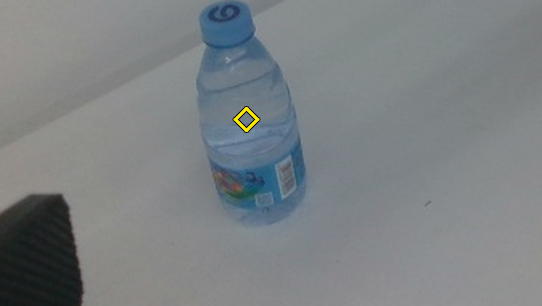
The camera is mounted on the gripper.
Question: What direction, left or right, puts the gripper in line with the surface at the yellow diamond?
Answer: left

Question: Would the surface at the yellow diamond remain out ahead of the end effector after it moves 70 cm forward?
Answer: no

